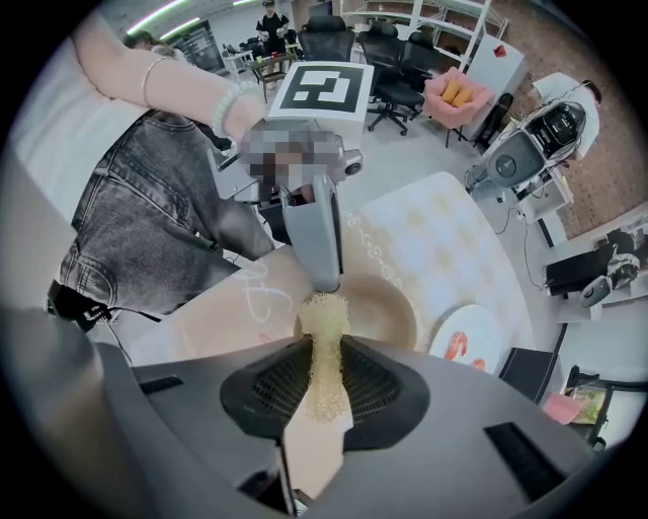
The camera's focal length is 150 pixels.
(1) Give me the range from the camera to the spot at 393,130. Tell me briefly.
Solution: Looks like 141.9cm.
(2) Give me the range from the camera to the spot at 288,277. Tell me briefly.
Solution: Looks like 19.8cm.
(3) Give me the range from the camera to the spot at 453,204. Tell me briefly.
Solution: Looks like 22.1cm.
